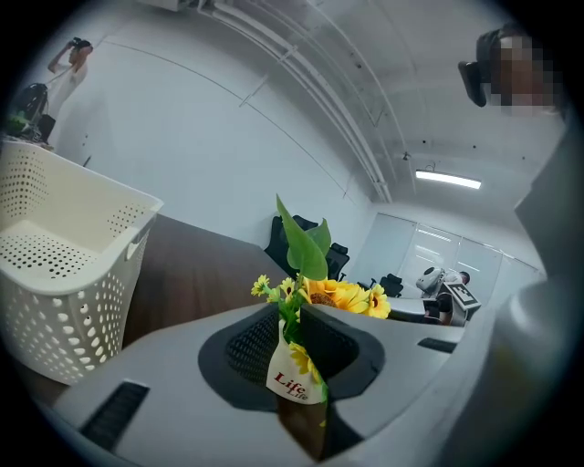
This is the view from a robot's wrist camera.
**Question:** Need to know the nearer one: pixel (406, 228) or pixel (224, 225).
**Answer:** pixel (224, 225)

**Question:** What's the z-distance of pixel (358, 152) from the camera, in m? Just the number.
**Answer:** 2.11

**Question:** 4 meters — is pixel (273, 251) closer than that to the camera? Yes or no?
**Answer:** Yes.

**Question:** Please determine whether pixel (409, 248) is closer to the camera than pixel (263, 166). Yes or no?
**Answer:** No.

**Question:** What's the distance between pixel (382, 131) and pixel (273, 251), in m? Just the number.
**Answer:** 3.30

